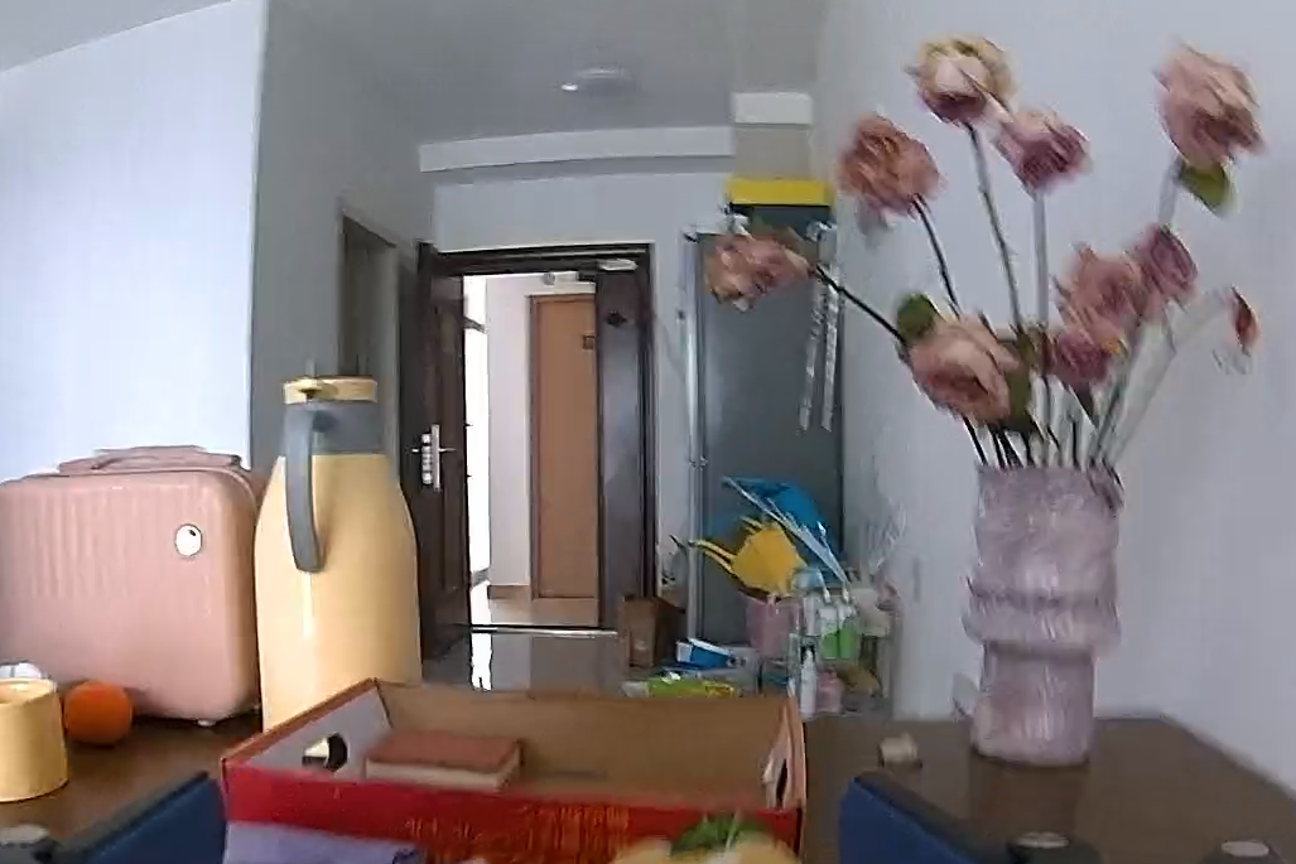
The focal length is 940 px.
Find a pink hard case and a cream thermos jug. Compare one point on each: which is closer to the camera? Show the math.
Pink hard case: pixel (119, 589), depth ≈ 81.5 cm
Cream thermos jug: pixel (340, 558), depth ≈ 73.9 cm
Depths: 73.9 < 81.5
Closer: cream thermos jug
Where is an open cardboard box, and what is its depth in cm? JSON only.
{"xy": [535, 816], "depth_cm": 47.8}
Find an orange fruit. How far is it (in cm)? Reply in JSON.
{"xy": [100, 712], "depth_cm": 75.8}
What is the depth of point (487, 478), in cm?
545.1
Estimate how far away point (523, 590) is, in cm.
544.8
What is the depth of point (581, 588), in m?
5.379
